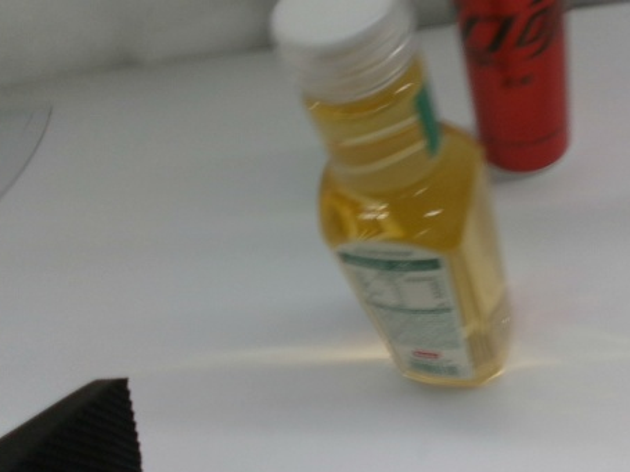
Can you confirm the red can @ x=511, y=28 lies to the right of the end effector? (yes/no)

yes

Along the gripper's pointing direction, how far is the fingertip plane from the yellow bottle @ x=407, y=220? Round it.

10 centimeters

